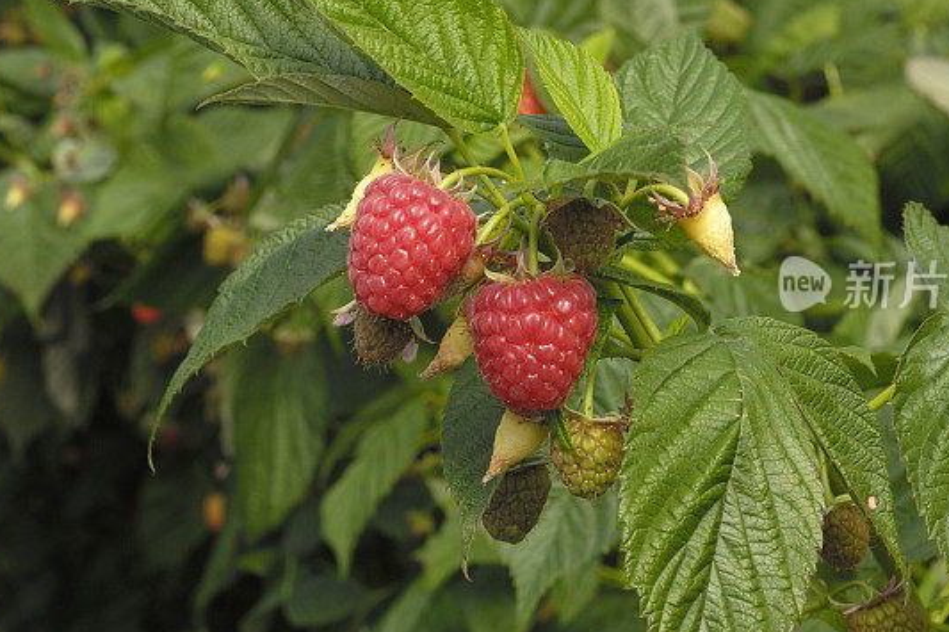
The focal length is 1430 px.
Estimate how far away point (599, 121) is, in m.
0.225
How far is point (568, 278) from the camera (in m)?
0.207
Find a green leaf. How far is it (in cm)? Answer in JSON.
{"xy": [230, 13], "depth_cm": 21.7}
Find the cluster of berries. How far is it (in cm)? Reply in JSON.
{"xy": [488, 323], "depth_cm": 20.4}
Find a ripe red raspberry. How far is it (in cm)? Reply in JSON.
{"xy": [406, 244], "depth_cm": 20.1}
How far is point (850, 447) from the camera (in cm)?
20.5
